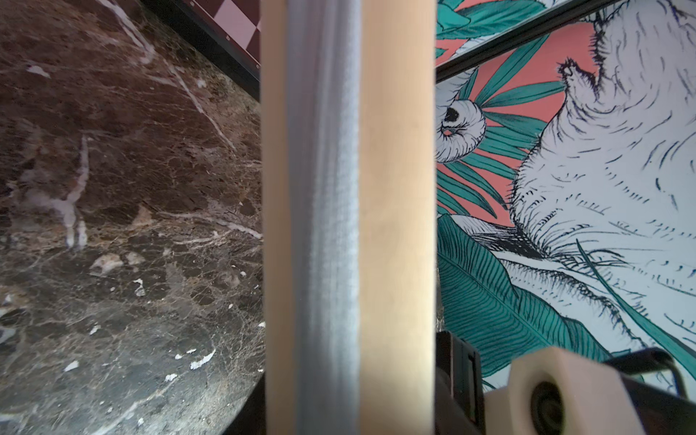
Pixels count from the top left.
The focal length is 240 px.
Input: The surface at x=450, y=237 is less than 88 cm from camera, true? Reply YES or NO.
Output: YES
Input: What's the z-distance of the surface at x=519, y=276 from the camera? Answer in centimeters. Leave out the unit.
Output: 57.5
Input: How far from the camera would you say the surface at x=128, y=327 is? Answer in centimeters. Leave out the unit.
Output: 17.5
Input: i need the depth for the surface at x=239, y=153
Answer in centimeters. Leave out the unit.
Output: 25.3
Input: Judge whether the surface at x=56, y=355 lies more than 9 cm away from the camera. Reply YES or NO.
Output: YES
Input: The surface at x=65, y=100 is how far from the camera? Answer in centimeters. Leave out the unit.
Output: 16.4
Input: distance from camera to the surface at x=548, y=107? Answer in centimeters. Leave out the unit.
Output: 55.0
